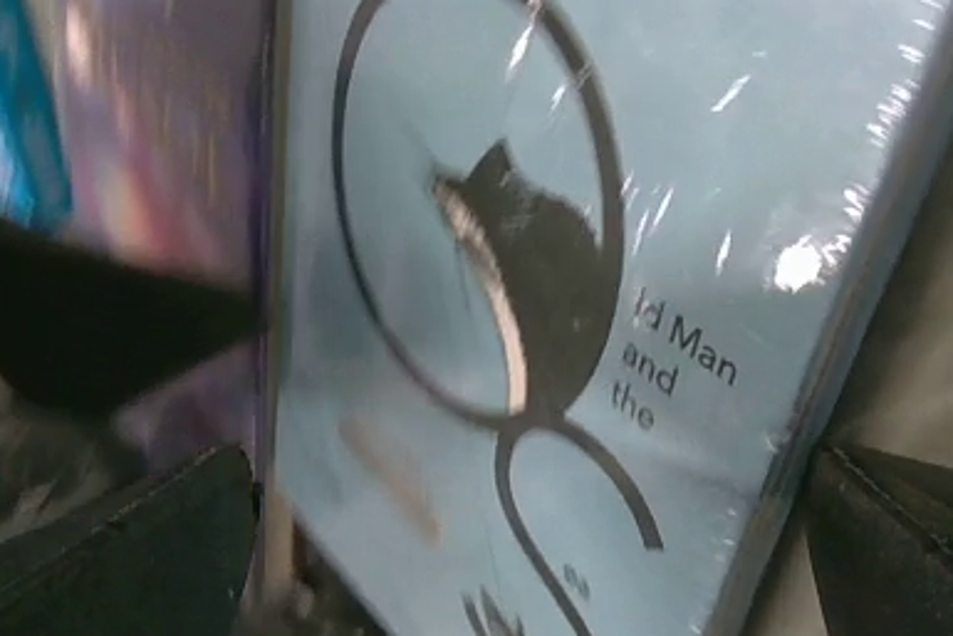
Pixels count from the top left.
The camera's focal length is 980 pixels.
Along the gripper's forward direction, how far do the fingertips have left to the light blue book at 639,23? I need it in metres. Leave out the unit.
0.051
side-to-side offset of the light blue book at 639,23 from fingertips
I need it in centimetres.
1.6 right
